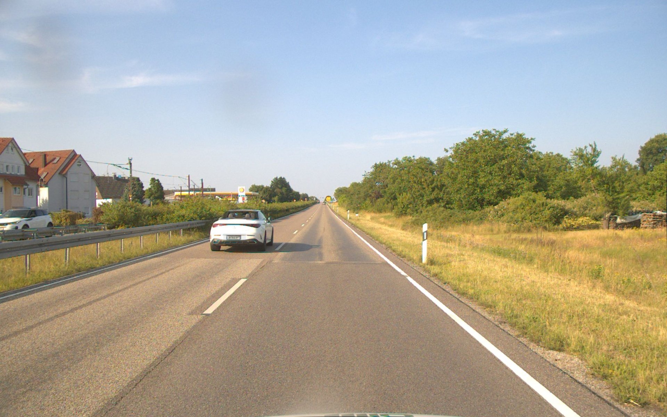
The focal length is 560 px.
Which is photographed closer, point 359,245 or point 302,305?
point 302,305

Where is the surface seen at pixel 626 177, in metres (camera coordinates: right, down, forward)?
(22.79, -2.07, 44.51)

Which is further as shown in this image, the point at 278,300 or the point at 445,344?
the point at 278,300

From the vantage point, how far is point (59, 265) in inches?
505

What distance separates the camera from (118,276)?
12.4m

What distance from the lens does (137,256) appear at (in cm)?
1741

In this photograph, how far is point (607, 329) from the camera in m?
7.57

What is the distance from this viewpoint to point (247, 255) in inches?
699

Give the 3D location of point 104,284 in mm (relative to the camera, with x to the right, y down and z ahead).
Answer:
(-4621, 1498, 11056)

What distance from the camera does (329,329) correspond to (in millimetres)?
7026

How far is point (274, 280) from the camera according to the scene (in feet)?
38.6

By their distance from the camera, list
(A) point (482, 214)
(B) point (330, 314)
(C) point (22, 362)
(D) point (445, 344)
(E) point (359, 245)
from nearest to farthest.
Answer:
1. (C) point (22, 362)
2. (D) point (445, 344)
3. (B) point (330, 314)
4. (E) point (359, 245)
5. (A) point (482, 214)

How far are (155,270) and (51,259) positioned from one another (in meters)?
3.23

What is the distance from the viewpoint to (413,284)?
451 inches

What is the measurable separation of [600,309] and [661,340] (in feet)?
6.20

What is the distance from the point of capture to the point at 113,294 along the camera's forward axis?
32.7 ft

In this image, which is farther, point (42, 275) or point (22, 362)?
point (42, 275)

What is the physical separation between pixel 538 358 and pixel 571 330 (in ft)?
4.81

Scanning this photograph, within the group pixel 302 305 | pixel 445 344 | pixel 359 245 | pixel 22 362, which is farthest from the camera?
pixel 359 245

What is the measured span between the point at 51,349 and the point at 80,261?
1032 cm

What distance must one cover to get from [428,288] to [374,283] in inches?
45.1

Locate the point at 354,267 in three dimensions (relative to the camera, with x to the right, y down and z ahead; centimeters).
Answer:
(41, 153, 1454)

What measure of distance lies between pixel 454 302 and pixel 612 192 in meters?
40.9
